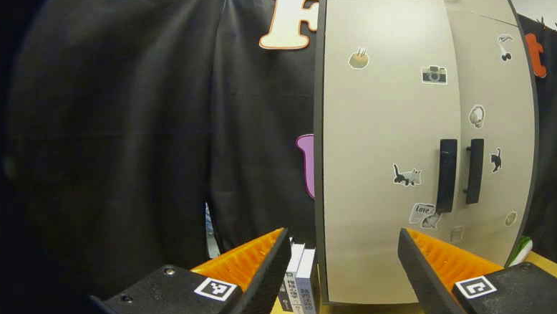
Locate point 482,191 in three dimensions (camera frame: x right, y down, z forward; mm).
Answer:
(389, 96, 314)

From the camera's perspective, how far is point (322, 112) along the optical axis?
0.389 m

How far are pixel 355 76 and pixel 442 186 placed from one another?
0.876 ft

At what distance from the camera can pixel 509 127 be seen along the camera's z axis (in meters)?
0.278

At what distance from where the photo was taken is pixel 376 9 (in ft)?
1.064

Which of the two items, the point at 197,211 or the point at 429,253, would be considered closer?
the point at 429,253

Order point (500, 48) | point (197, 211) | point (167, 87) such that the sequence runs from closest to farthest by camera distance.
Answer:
point (500, 48) < point (167, 87) < point (197, 211)

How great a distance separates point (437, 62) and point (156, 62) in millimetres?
641

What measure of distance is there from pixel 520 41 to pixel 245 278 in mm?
667

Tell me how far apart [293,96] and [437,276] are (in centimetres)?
73.5

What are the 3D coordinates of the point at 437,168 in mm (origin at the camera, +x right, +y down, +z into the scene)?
(276, 32, 333)

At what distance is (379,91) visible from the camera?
34.8cm

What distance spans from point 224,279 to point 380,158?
1.120 ft

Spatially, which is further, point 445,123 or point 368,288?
point 368,288

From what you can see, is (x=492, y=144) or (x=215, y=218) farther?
(x=215, y=218)

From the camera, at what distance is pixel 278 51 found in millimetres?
711

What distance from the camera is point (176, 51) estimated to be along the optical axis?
55.0 centimetres

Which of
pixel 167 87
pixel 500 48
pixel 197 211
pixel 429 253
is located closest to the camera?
pixel 429 253

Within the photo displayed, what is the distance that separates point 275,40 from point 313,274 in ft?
2.674

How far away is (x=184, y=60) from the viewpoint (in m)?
0.591

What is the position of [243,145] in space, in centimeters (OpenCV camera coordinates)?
(-12.4, -4.4, 80.3)

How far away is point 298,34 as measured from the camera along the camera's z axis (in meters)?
0.677

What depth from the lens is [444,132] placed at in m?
0.319
